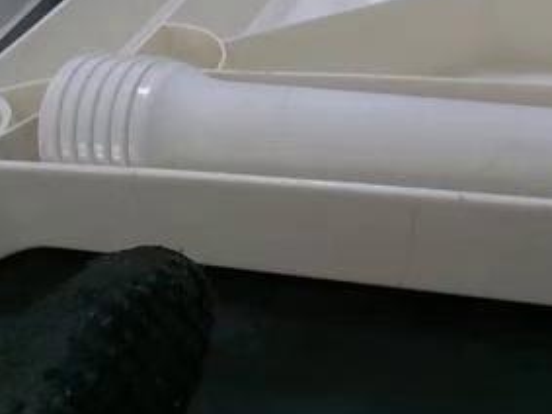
Depth estimate for the spot at <174, 387>, please. Use centimetres. Number only.
Answer: 8.7
What's the as-the-crow-flies distance from the spot at <510, 41> to the spot at <0, 229>? Use centimetres. Number only.
Answer: 15.9
The spot at <18, 170> and the spot at <180, 389>: which one is nearer to the camera?
Answer: spot at <180, 389>
What's the distance from my viewpoint to the spot at <510, 41>? Use centimetres. Number only.
Answer: 24.5
Answer this for the image: the spot at <471, 0> closer to the camera than the spot at <98, 100>?
Answer: no
how far away is the spot at <0, 229> from the camera in this shot
Use centimetres. Number only.
Answer: 22.0
